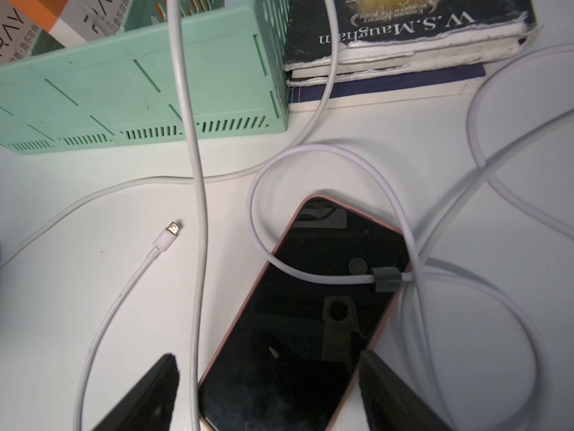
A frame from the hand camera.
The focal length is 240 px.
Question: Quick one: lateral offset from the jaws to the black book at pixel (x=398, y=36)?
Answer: 9.0 centimeters to the right

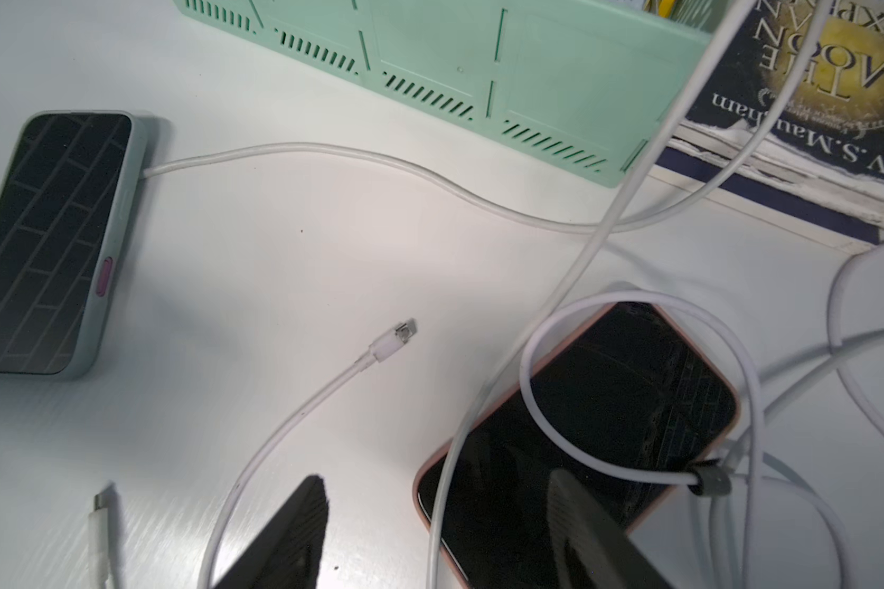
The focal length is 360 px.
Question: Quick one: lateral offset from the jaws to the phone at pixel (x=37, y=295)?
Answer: 21.5 centimeters to the left

